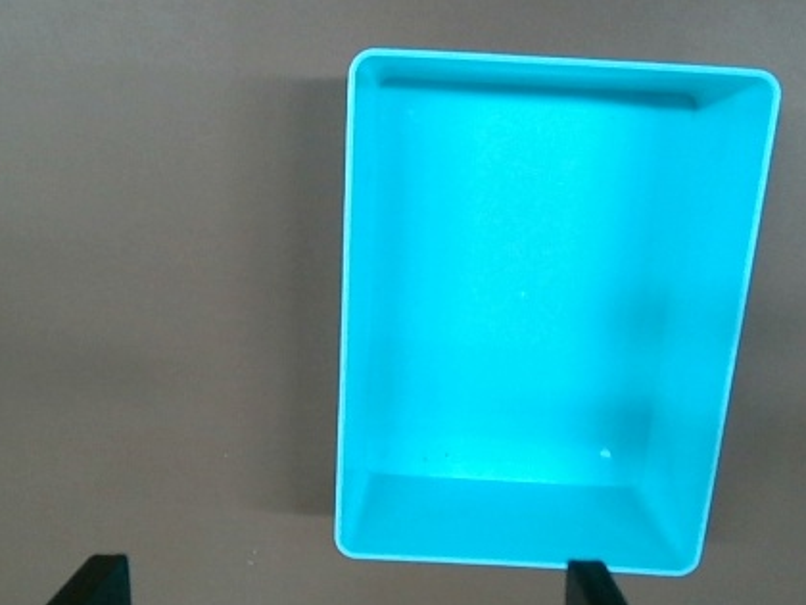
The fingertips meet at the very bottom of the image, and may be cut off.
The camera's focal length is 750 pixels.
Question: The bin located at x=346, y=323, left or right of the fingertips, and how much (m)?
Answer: left by 0.021 meters

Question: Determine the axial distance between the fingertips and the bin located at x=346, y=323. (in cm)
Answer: 28.1 centimeters

